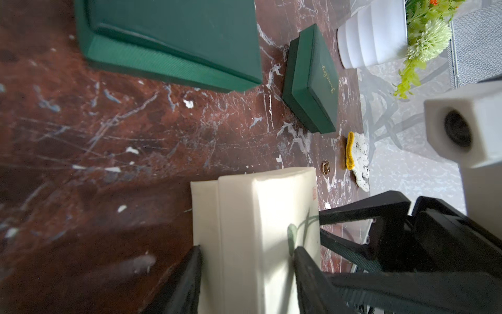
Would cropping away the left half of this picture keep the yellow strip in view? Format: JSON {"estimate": "yes"}
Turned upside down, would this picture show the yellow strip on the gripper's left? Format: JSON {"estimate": "yes"}
